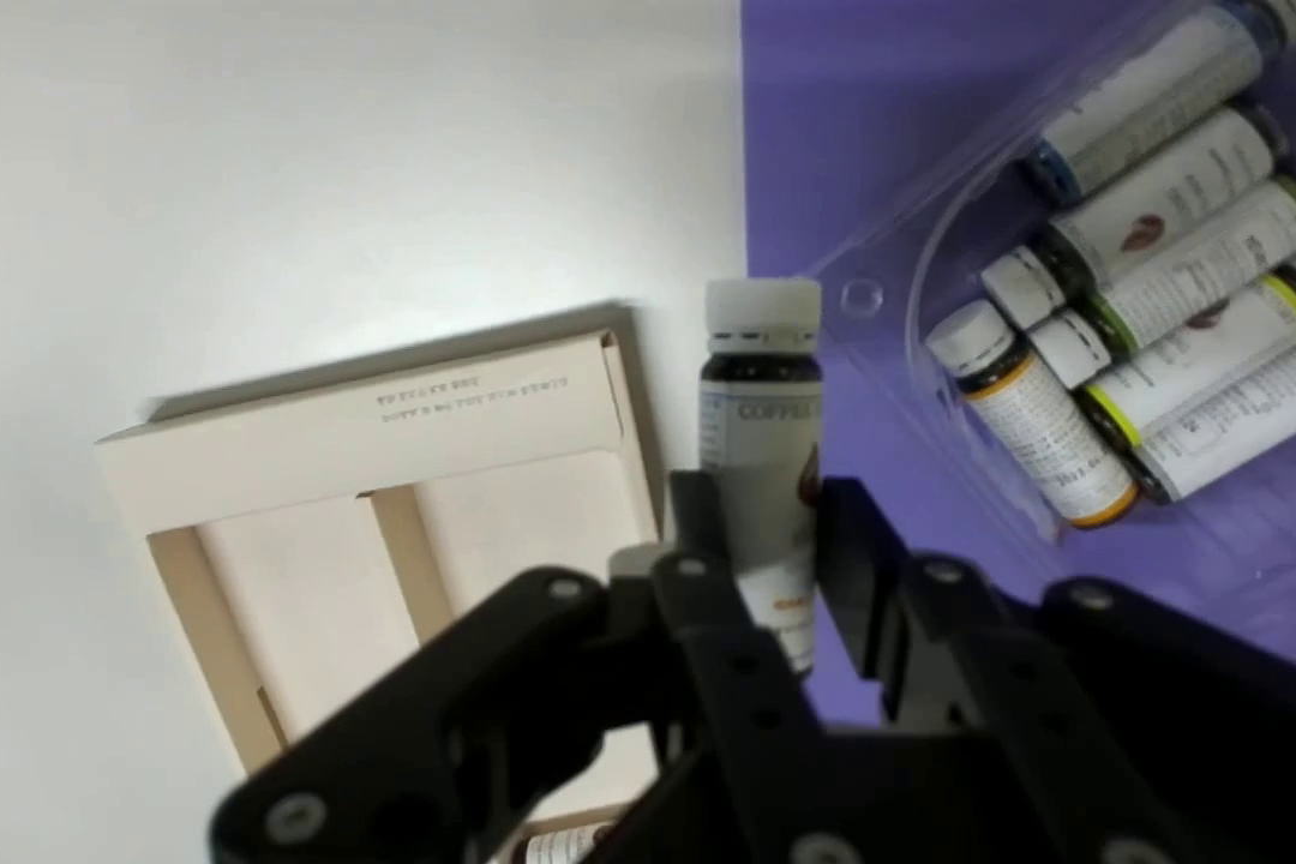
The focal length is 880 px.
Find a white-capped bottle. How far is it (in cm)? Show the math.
Pixel: (760, 438)
Opposite edges: (713, 474), (816, 477)
Apparent size = √((816 − 713)² + (477 − 474)²) = 103 px
Actual size ≈ 2.0 cm
Depth = focal length × actual size ÷ apparent size = 880 × 2.0 ÷ 103 = 17.1 cm
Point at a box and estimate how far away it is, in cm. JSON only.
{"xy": [355, 441], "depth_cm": 28.6}
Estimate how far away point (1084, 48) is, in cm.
24.9
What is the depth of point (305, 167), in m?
0.287
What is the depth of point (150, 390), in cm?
32.0
